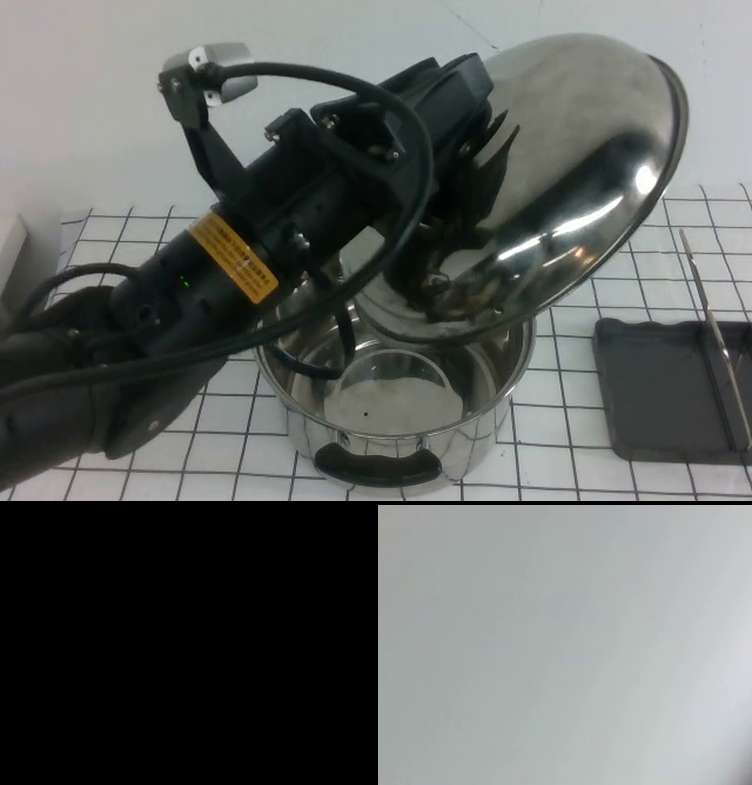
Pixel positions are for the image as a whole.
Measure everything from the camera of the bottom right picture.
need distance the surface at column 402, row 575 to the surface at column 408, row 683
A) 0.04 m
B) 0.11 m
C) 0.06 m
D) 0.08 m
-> D
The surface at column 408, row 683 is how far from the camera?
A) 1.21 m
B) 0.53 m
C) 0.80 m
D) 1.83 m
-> B
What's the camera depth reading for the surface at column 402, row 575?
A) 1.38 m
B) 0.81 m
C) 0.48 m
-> C
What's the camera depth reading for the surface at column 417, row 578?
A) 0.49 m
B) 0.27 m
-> A
